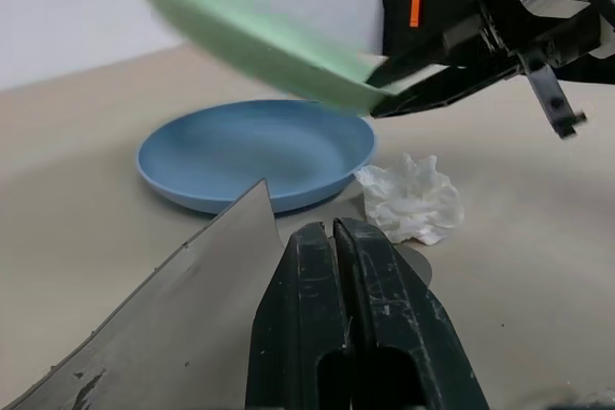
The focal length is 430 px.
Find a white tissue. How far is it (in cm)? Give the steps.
Position in the image: (411, 199)
Opposite edges: (367, 216), (454, 188)
Span in pixels = √((454 − 367)² + (216 − 188)²) = 91 px
Real span ≈ 5.0 cm
Distance = focal length × real span ÷ span in pixels = 430 × 5.0 ÷ 91 = 23.6 cm
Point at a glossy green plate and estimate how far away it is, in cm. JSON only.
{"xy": [265, 45], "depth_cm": 21.2}
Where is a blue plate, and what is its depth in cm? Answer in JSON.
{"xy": [200, 159], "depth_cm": 34.4}
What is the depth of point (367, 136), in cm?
32.7
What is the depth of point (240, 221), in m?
0.194
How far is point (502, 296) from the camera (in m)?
0.216
